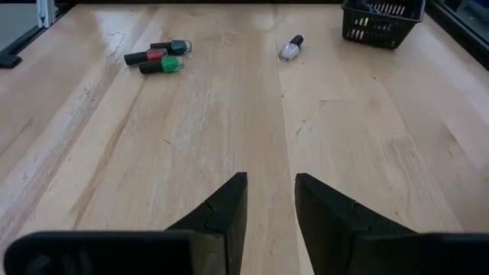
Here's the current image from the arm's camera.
Query: Looking at the gripper, is the pale bottle seen at (290, 48) off to its left or its right?
Result: right
Query: sideways and vertical correction to aim the gripper at the black basket seen at (382, 18)?
Result: right 18.5 cm, then up 9.4 cm
Query: How far back from the lens is the black basket seen at (382, 18)?
Result: 35.4 cm
Query: How far in front of the end effector tip, along its axis, is the pale bottle seen at (290, 48)?
Result: 30.2 cm
Query: What's the image-vertical offset of the pale bottle seen at (290, 48) from the gripper's line in the wrist camera?
Result: up 5.3 cm
